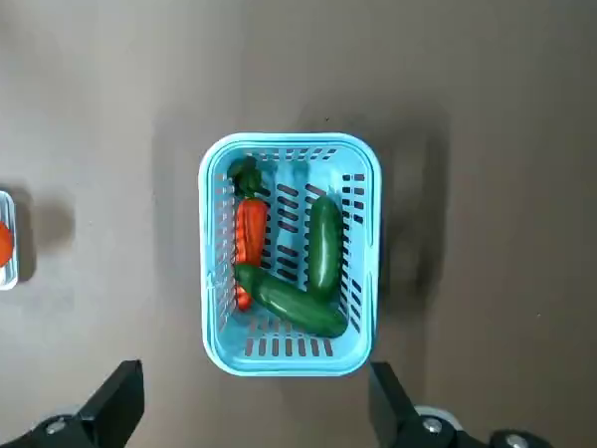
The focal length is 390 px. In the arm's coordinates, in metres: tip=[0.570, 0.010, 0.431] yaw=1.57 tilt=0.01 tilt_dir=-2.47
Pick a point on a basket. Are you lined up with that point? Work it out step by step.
Basket: pixel (303, 166)
Going straight down, the gripper lands at: (277, 236)
Gap right in the picture ≈ 0.040 m
Gap up in the picture ≈ 0.103 m
Picture right, in the arm's axes = (cos(yaw), sin(yaw)) = (cos(1.57), sin(1.57)) = (0.001, 1.000)
Picture up, in the arm's axes = (-sin(yaw), cos(yaw)) = (-1.000, 0.001)
Move = gap right × picture right + gap up × picture up = 0.040 × (0.001, 1.000) + 0.103 × (-1.000, 0.001) = (-0.103, 0.040) m
Goal = tip + move = (0.570, 0.010) + (-0.103, 0.040) = (0.467, 0.050) m
Length of the move = √((-0.103)² + 0.040²) = 0.110 m
Lined up (within 0.02 m)? 0.110 ≥ 0.02, so no
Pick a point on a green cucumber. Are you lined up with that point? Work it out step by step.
Green cucumber: pixel (293, 304)
Going straight down, the gripper lands at: (277, 236)
Gap right in the picture ≈ 0.021 m
Gap up in the picture ≈ -0.079 m
Picture right, in the arm's axes = (cos(yaw), sin(yaw)) = (cos(1.57), sin(1.57)) = (0.001, 1.000)
Picture up, in the arm's axes = (-sin(yaw), cos(yaw)) = (-1.000, 0.001)
Move = gap right × picture right + gap up × picture up = 0.021 × (0.001, 1.000) + (-0.079) × (-1.000, 0.001) = (0.079, 0.021) m
Goal = tip + move = (0.570, 0.010) + (0.079, 0.021) = (0.649, 0.031) m
Length of the move = √(0.079² + 0.021²) = 0.082 m
Lined up (within 0.02 m)? 0.082 ≥ 0.02, so no
